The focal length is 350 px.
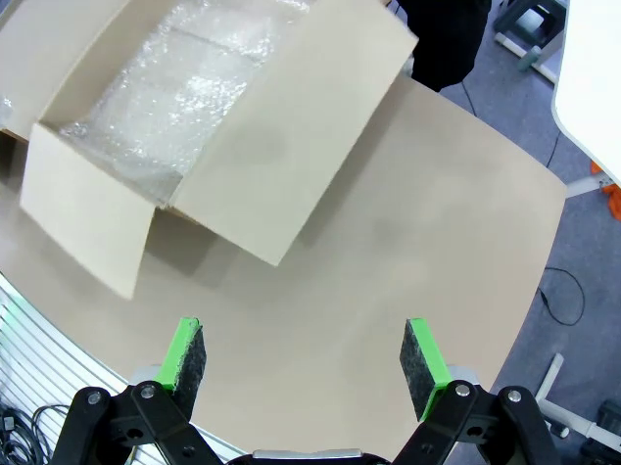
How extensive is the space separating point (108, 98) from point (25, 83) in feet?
0.49

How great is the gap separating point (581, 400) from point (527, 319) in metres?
0.67

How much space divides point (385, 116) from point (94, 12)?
0.48 m

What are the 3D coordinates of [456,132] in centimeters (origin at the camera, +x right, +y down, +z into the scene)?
(22.1, -15.2, 49.1)

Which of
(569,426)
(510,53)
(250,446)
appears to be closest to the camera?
(250,446)

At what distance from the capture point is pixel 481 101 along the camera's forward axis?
1473 mm

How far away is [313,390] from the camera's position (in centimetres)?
44.6

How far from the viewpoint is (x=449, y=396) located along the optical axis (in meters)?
0.09

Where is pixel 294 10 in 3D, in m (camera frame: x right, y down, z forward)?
(-0.022, -0.310, 0.426)

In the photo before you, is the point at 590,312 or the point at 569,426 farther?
the point at 590,312

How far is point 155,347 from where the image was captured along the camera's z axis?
1.452ft

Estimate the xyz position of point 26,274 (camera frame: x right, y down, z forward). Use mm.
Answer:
(-464, 66, 444)

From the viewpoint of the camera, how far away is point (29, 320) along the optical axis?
0.49m

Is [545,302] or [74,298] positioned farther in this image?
[545,302]

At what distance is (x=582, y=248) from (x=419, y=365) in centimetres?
183.7

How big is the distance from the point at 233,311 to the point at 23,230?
1.282 feet

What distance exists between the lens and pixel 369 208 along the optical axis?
0.47 metres

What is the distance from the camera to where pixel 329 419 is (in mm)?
443

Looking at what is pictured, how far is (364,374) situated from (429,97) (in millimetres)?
417

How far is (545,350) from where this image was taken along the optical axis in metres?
1.33

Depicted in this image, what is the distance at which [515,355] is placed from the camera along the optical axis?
1.33m

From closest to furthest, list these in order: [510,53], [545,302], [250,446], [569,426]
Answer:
[250,446] < [569,426] < [545,302] < [510,53]

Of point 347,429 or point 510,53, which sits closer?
point 347,429
